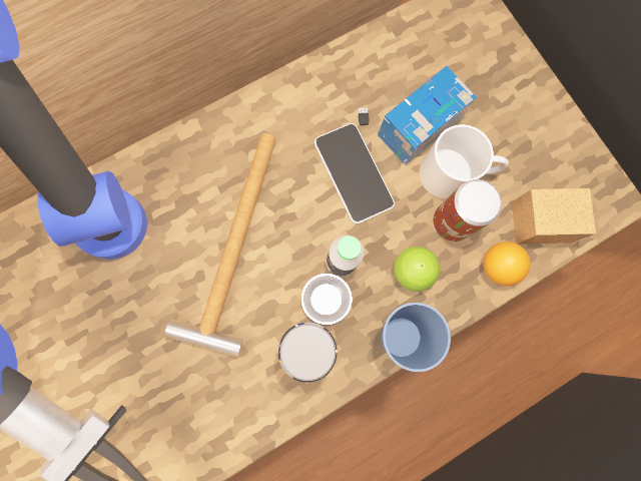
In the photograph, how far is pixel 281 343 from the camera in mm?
654

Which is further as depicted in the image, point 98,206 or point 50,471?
point 98,206

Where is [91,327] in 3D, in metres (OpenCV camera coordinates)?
(-0.340, 0.129, 0.773)

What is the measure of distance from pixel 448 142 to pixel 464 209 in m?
0.159

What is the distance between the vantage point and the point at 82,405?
29.60 inches

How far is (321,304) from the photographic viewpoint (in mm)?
791

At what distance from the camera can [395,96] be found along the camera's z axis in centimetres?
86.6

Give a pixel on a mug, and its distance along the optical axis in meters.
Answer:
(458,159), 0.845 meters

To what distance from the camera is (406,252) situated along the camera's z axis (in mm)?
768

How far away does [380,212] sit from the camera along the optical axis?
81.9 centimetres

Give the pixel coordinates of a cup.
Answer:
(416,337)

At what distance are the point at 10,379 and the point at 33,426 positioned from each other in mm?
58

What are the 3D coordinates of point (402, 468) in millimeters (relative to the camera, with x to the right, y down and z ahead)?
(208, 581, 1326)

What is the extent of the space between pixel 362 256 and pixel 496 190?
0.670 feet

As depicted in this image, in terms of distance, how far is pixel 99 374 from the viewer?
761 mm

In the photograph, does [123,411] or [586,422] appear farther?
[586,422]

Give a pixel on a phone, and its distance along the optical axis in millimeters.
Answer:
(354, 173), 828 millimeters

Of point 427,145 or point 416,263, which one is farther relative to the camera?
point 427,145

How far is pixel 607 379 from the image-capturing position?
4.117 feet

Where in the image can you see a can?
[468, 210]

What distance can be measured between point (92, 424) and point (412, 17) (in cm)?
78.8
